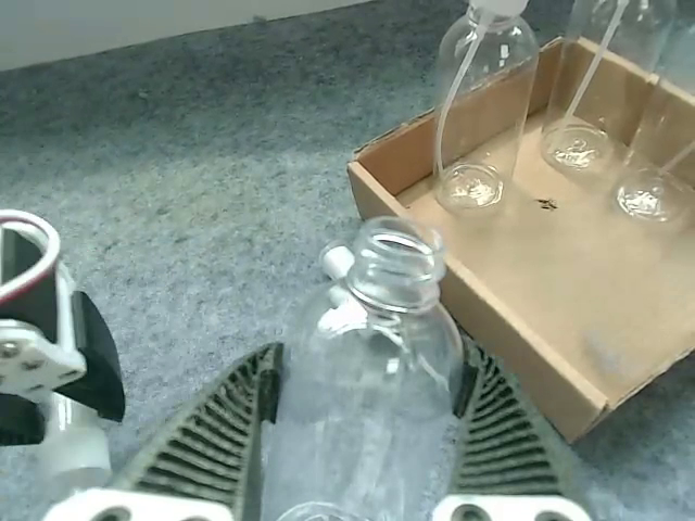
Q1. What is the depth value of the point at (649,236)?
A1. Close to 0.242 metres.

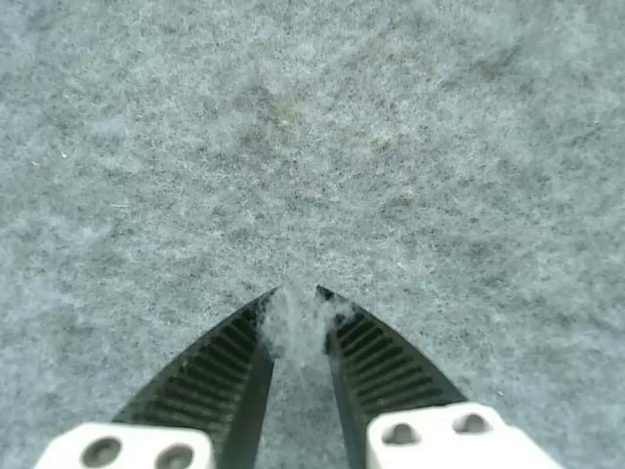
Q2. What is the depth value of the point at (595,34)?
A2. Close to 0.142 metres.

